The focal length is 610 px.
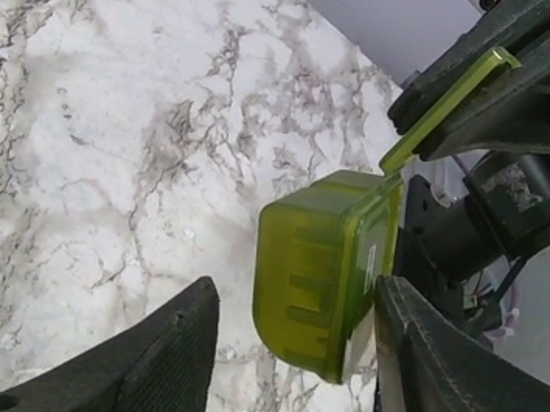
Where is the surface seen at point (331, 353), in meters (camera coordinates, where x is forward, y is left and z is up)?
(0.134, -0.013, -0.033)

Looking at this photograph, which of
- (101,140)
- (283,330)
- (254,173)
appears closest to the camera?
(283,330)

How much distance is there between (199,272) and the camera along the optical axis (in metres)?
0.37

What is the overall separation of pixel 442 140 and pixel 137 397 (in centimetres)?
10.1

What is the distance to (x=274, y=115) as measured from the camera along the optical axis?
1.686 feet

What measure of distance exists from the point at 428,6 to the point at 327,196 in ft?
2.07

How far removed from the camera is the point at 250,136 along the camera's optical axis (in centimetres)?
47.7

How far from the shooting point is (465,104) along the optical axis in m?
0.15

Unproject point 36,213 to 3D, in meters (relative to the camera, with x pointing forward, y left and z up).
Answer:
(0.320, 0.121, -0.004)

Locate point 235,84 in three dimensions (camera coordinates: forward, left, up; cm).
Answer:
(50.3, 3.1, 9.9)

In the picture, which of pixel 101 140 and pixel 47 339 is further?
pixel 101 140

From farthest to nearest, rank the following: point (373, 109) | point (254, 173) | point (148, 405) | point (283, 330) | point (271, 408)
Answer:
point (373, 109) → point (254, 173) → point (271, 408) → point (283, 330) → point (148, 405)

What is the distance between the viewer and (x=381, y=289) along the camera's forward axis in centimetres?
13.5

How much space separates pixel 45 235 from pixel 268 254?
0.21m

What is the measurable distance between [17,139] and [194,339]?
254 mm

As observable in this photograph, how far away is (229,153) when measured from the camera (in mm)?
448

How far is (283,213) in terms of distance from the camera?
135 mm

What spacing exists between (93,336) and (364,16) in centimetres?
54.8

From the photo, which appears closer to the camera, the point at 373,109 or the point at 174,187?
the point at 174,187

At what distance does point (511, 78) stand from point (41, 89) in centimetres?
29.5

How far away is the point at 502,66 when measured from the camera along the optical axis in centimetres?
14.7

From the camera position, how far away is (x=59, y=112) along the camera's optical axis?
1.204ft

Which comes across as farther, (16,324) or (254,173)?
(254,173)
